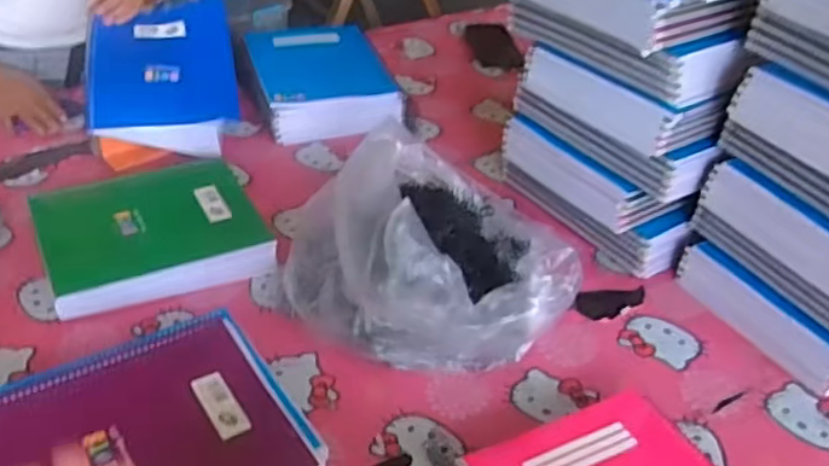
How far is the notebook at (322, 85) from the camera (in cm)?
125.4
